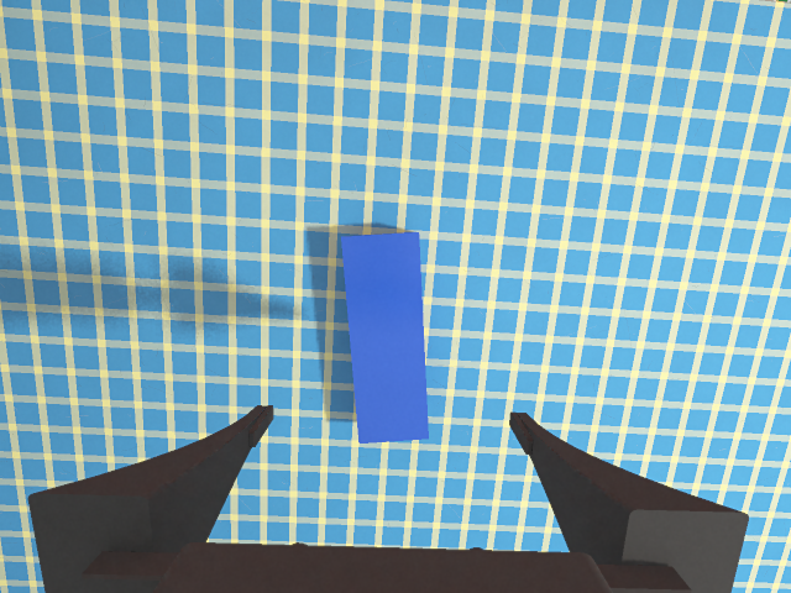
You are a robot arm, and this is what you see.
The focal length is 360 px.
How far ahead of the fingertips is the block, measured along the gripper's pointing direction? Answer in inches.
The approach-axis offset between the TCP and the block is 3.4 inches.
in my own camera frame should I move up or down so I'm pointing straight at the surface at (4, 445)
To be aimed dead at the surface at (4, 445), I should move in my camera view down.
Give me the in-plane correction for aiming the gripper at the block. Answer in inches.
The lateral and vertical move bringing the gripper in line with the block is 0.2 inches left and 0.3 inches up.
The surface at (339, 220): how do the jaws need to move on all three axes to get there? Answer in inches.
Seen from the gripper's frame, the fingertips reach the surface at (339, 220) by moving 1.4 inches left, 3.0 inches up and 4.4 inches forward.
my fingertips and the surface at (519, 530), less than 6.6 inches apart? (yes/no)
no
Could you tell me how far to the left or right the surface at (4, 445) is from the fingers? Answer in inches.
Taken left-right from the claw, the surface at (4, 445) is located 11.1 inches left.
